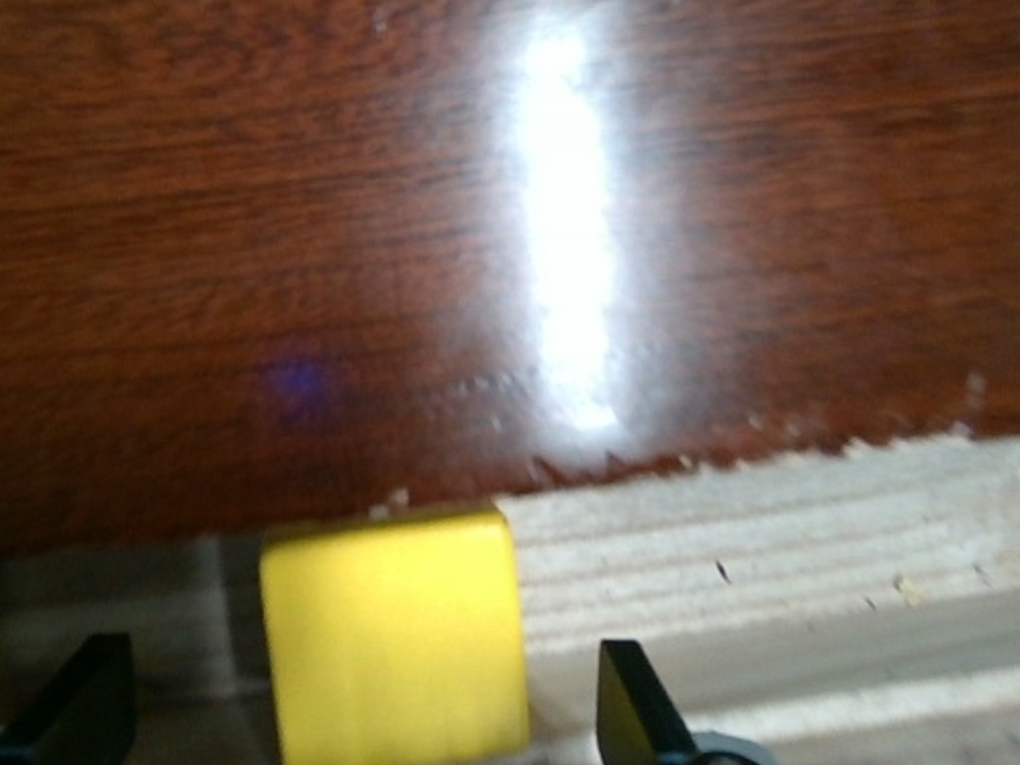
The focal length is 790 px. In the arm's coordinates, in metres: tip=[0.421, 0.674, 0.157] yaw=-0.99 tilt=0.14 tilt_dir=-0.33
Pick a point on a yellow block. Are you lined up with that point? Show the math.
Yellow block: pixel (395, 614)
Spot straight below the gripper: (374, 659)
Error right in the picture ≈ 0.004 m
Error up in the picture ≈ 0.013 m
Picture right, in the arm's axes = (cos(yaw), sin(yaw)) = (cos(-0.99), sin(-0.99)) = (0.549, -0.836)
Picture up, in the arm's axes = (-sin(yaw), cos(yaw)) = (0.836, 0.549)
Move = error right × picture right + error up × picture up = 0.004 × (0.549, -0.836) + 0.013 × (0.836, 0.549) = (0.013, 0.004) m
Goal = tip + move = (0.421, 0.674) + (0.013, 0.004) = (0.434, 0.678) m
Length of the move = √(0.013² + 0.004²) = 0.014 m
Lined up (within 0.02 m)? 0.014 < 0.02, so yes
